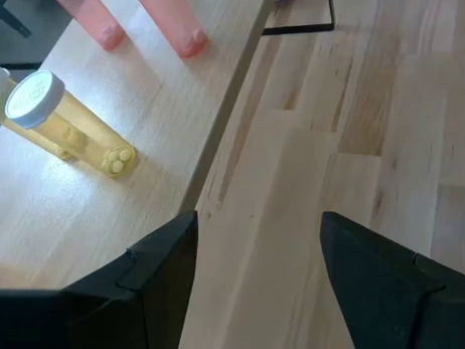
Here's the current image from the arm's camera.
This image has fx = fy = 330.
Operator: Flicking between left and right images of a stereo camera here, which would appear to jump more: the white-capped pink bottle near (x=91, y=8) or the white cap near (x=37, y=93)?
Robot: the white cap
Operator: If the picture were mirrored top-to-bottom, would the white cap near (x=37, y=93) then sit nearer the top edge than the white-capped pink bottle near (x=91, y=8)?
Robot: yes
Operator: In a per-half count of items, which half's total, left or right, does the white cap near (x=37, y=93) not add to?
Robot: right
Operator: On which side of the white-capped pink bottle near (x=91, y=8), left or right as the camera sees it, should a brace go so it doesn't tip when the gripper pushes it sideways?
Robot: left
